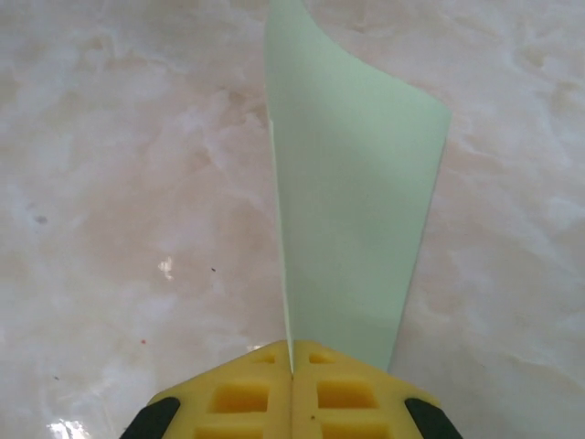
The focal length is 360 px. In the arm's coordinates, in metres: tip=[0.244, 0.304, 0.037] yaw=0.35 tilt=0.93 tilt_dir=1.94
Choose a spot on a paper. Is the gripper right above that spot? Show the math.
Paper: pixel (358, 136)
Going straight down, the gripper lands at: (297, 370)
Error right in the image: about 0.029 m
Error up in the image: about 0.096 m
Image right, in the arm's axes = (cos(yaw), sin(yaw)) = (cos(0.35), sin(0.35)) = (0.939, 0.343)
Image up, in the arm's axes = (-sin(yaw), cos(yaw)) = (-0.343, 0.939)
Move = error right * image right + error up * image up = 0.029 * (0.939, 0.343) + 0.096 * (-0.343, 0.939) = (-0.006, 0.100) m
Target = tip + move = (0.244, 0.304) + (-0.006, 0.100) = (0.238, 0.404) m
Distance to move = sqrt((-0.006)^2 + 0.100^2) = 0.100 m
Lined up (within 0.02 m)? 0.100 >= 0.02, so no
